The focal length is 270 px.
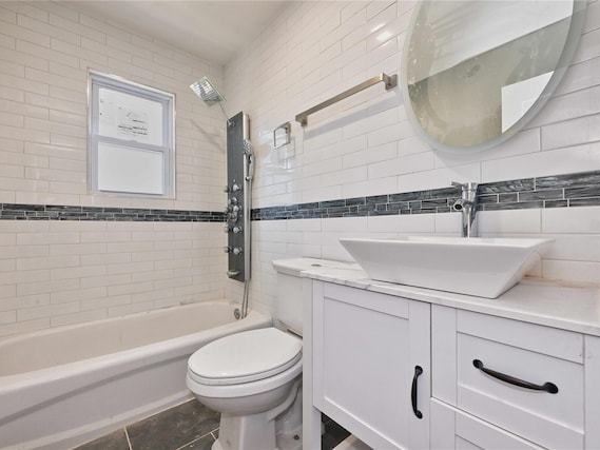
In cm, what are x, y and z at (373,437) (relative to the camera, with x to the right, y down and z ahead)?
(22, 66, 84)

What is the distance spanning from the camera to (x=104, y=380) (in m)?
1.34

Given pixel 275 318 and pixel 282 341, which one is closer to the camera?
pixel 282 341

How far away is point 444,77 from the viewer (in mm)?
1117

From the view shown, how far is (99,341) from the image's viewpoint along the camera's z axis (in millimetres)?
1821

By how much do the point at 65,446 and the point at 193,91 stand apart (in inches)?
93.9

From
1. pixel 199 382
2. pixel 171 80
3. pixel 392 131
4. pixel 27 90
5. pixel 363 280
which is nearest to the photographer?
pixel 363 280

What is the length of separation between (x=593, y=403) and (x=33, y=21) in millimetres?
3015

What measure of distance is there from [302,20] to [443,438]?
215 centimetres

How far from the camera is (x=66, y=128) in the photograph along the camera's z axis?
177 cm

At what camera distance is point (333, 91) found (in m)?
1.54

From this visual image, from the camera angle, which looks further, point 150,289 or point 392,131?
point 150,289

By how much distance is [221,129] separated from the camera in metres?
2.49

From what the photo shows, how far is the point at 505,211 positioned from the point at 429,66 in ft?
2.18

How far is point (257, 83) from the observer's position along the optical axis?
211 cm

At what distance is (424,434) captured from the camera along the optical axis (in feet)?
2.38

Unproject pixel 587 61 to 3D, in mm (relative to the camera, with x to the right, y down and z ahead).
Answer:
(828, -472, 823)

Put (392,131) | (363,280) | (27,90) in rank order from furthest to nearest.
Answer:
(27,90), (392,131), (363,280)

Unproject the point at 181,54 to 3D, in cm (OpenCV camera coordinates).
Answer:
(-102, -147, 226)

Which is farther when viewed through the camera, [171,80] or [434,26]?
[171,80]

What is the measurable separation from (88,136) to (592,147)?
2616 mm

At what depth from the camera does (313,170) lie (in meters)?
1.66

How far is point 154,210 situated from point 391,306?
2.01m
